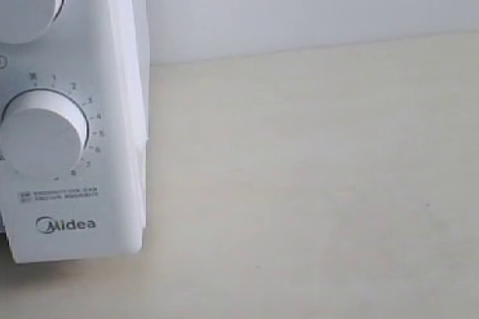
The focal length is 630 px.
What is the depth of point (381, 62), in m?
0.61
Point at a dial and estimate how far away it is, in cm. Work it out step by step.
Location: (41, 133)
Edges: (32, 177), (54, 90)
Size in the image = sqrt((54 - 32)^2 + (177 - 90)^2) = 90 px
True size ≈ 4.8 cm
Distance from the camera = focal length * true size / size in the image = 630 * 4.8 / 90 = 33.6 cm
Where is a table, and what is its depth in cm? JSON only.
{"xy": [331, 200], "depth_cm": 44.0}
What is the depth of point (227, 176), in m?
0.48
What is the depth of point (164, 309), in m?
0.37
